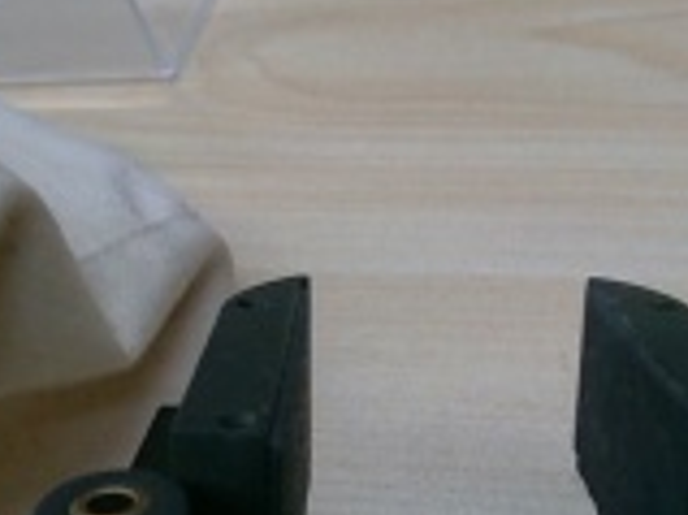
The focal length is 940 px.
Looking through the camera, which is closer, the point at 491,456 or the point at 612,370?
the point at 612,370

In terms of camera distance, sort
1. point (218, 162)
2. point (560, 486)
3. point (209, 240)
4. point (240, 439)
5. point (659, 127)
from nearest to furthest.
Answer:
point (240, 439) → point (560, 486) → point (209, 240) → point (659, 127) → point (218, 162)

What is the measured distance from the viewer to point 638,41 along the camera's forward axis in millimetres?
207

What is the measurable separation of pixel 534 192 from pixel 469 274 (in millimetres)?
23

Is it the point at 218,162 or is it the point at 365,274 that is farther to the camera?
the point at 218,162

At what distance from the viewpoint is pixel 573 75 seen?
0.673 ft

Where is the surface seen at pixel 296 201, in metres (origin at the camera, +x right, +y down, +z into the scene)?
(-0.010, -0.012, 0.199)

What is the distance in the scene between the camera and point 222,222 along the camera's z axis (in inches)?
7.91

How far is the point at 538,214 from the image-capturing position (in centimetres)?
18.2

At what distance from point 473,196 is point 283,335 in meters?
0.107

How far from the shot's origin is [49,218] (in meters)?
0.120

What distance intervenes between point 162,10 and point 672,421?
20.9 cm

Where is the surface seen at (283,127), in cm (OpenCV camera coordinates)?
(-1.4, -2.9, 21.6)

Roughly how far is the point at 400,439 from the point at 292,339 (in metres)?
0.073

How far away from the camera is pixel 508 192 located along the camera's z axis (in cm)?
18.8

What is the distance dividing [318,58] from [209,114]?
2.9 centimetres

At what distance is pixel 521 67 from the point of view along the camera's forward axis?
0.210m

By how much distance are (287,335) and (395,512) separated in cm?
7.0

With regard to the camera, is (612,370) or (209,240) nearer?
(612,370)

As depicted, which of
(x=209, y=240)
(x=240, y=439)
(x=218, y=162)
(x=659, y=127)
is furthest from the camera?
(x=218, y=162)

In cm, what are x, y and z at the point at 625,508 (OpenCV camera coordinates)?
(2.7, 2.4, 8.7)

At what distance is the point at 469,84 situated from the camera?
0.210 metres

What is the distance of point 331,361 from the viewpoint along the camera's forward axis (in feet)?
0.562
